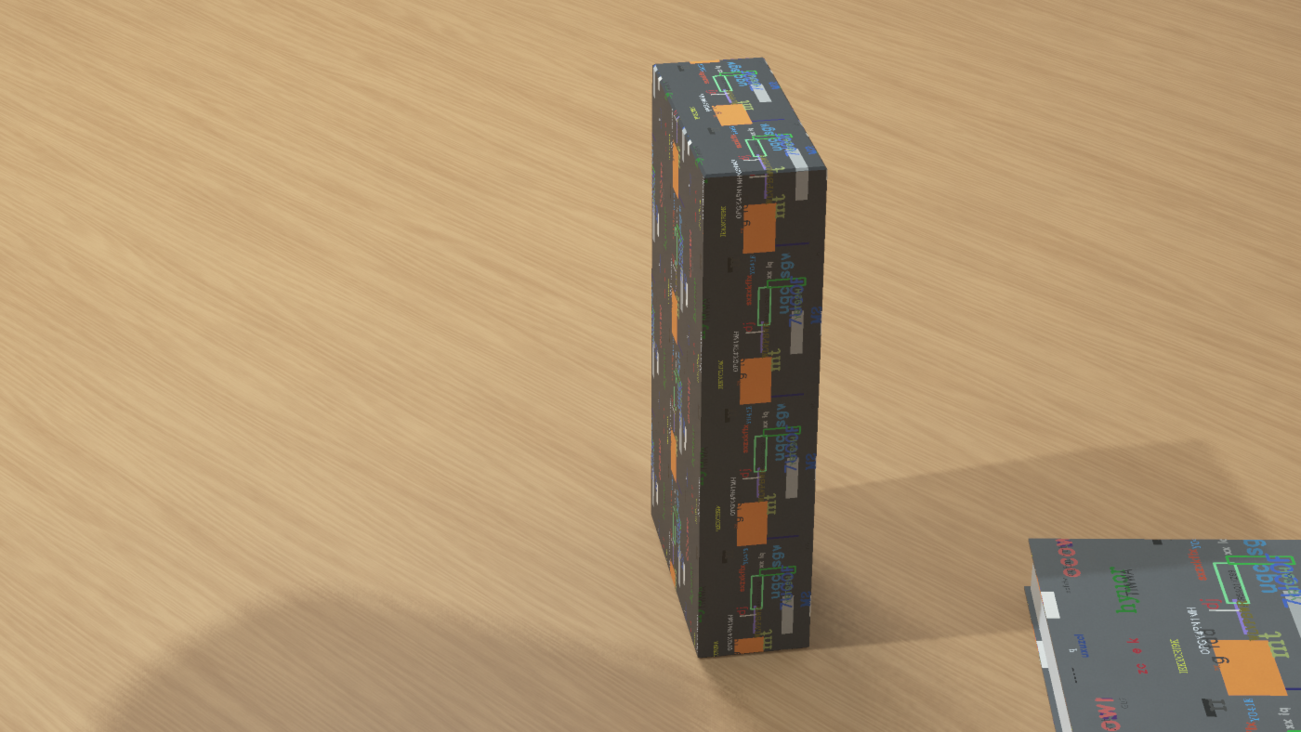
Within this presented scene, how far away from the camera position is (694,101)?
79.9cm

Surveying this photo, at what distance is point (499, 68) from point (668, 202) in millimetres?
488

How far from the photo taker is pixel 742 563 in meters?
0.817

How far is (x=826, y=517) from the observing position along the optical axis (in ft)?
2.985

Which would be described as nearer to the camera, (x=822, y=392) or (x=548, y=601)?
(x=548, y=601)

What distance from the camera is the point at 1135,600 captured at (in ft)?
2.712

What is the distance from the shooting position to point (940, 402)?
984 millimetres

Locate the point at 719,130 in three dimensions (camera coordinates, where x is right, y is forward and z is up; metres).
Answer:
(0.021, 0.779, 0.072)

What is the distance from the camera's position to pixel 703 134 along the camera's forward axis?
776 mm

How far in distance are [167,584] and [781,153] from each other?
27.0 centimetres

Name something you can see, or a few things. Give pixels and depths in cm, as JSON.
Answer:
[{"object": "box", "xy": [735, 351], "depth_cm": 77.9}]

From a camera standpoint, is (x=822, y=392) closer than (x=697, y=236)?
No

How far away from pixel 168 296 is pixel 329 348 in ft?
0.282

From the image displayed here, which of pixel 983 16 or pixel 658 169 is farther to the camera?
pixel 983 16

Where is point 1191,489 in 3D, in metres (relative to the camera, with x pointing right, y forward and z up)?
(0.198, 0.928, -0.045)

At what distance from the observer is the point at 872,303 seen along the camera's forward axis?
3.473 ft

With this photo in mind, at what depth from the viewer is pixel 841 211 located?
44.81 inches

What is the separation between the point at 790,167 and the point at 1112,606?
18.8cm
